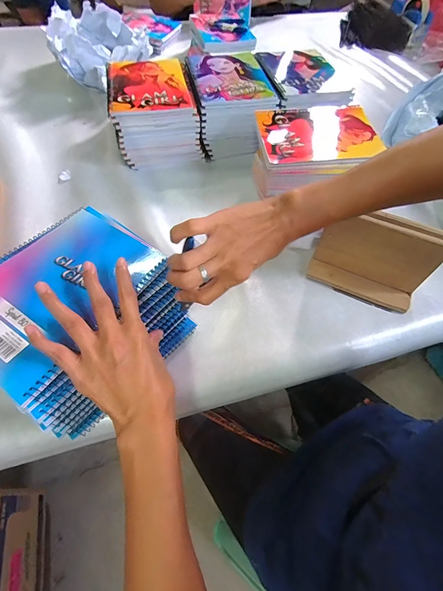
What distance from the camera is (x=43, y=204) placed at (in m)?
0.540

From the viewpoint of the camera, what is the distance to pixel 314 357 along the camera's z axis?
1.336ft

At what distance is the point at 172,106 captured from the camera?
1.762ft

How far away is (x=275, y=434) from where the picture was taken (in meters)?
1.102

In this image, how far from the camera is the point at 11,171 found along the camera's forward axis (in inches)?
22.51

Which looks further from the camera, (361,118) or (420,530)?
(361,118)

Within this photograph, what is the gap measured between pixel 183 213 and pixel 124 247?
24.0cm

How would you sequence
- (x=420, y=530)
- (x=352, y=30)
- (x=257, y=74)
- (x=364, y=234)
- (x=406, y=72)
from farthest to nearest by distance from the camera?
(x=352, y=30)
(x=406, y=72)
(x=257, y=74)
(x=364, y=234)
(x=420, y=530)

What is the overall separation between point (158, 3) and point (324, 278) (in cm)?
139.8

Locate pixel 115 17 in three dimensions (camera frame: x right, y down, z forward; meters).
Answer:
(-0.289, -0.756, 0.798)

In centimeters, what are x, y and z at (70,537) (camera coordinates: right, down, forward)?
(-49.0, 78.5, 95.5)

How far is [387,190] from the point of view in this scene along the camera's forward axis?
0.933 ft

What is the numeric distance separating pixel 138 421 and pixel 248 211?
21.6 centimetres

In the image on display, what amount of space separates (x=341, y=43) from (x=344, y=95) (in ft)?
2.087

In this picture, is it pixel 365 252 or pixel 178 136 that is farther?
pixel 178 136

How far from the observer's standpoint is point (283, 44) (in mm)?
1006

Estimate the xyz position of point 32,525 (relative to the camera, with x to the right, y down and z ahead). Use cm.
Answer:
(-50.2, 61.0, 78.0)

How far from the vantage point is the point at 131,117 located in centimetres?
52.4

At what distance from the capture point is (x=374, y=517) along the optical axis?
26.2cm

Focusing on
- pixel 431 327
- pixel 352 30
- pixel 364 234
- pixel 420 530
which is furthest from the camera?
pixel 352 30

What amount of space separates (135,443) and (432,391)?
1.403 meters

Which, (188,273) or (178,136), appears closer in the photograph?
(188,273)

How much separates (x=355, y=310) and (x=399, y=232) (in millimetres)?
127
